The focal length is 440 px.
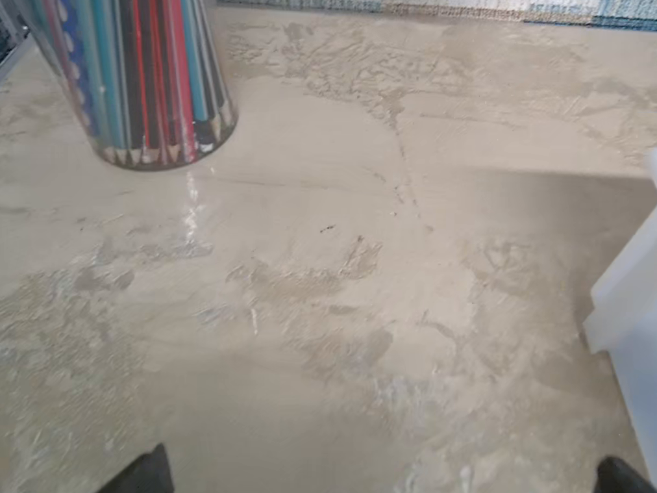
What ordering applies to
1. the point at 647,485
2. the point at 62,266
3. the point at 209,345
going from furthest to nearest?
the point at 62,266
the point at 209,345
the point at 647,485

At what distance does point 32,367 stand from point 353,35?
0.29 meters

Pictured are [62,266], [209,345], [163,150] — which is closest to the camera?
[209,345]

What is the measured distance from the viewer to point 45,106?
0.971ft

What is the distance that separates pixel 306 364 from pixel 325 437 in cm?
3.0

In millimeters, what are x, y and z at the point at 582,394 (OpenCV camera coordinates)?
(108, 59, 175)

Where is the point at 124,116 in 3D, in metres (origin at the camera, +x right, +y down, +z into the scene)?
(-0.102, -0.062, 0.236)

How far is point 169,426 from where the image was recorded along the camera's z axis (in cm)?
17.9

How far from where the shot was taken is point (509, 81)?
30.6 centimetres

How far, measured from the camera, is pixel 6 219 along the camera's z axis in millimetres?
242

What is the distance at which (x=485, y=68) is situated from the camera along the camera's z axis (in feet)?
1.03

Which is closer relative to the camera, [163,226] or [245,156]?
[163,226]

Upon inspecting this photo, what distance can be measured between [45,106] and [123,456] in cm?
22.1

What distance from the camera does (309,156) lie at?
0.27 m

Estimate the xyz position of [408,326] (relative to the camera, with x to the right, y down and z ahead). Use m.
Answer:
(0.037, 0.034, 0.198)

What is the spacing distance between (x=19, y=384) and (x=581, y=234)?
0.875ft

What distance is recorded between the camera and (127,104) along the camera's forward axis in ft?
0.76

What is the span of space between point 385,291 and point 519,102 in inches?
6.99

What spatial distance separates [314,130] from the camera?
0.28 m

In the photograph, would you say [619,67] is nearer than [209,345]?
No

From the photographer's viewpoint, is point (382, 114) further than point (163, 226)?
Yes

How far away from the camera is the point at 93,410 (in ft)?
0.60

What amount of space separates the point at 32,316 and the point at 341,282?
134 millimetres
